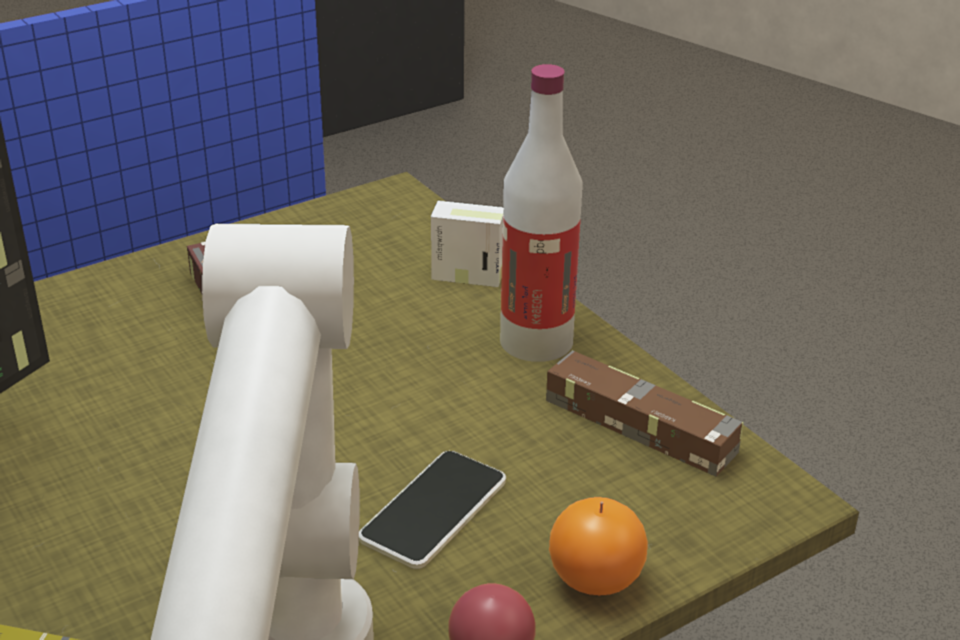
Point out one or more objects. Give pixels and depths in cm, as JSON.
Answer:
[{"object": "box", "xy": [467, 243], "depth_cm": 147.0}]

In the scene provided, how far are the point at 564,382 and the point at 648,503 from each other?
0.156 meters

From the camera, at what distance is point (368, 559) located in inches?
44.83

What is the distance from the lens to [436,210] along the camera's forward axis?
1.470 m

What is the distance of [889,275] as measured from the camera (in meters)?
2.708

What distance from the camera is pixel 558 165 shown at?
127.1 centimetres

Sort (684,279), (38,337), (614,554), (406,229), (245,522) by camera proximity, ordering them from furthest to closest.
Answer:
(684,279), (406,229), (38,337), (614,554), (245,522)

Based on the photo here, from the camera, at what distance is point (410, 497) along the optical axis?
3.910 feet

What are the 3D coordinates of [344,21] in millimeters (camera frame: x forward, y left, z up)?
(3068, 307, 677)

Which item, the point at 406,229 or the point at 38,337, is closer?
the point at 38,337

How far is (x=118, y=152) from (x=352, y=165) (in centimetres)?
133.7

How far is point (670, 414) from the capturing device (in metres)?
1.248

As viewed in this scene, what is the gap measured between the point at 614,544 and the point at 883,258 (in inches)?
73.52

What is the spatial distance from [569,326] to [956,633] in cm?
90.5

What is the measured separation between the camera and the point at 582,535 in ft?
3.508

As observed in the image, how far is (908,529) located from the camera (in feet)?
6.859

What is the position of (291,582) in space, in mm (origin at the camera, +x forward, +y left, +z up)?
(977, 136, -190)

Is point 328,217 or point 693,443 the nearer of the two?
point 693,443
